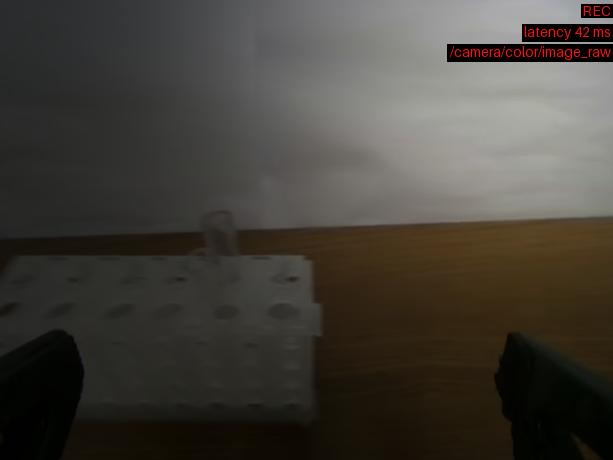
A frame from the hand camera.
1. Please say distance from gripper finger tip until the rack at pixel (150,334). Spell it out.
Sixteen centimetres
